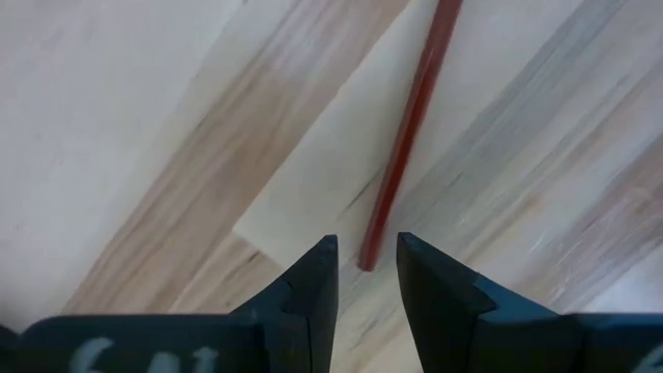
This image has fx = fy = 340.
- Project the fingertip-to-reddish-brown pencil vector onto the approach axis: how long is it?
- That'd be 0.028 m.
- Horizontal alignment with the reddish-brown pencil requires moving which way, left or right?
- Looks like right.
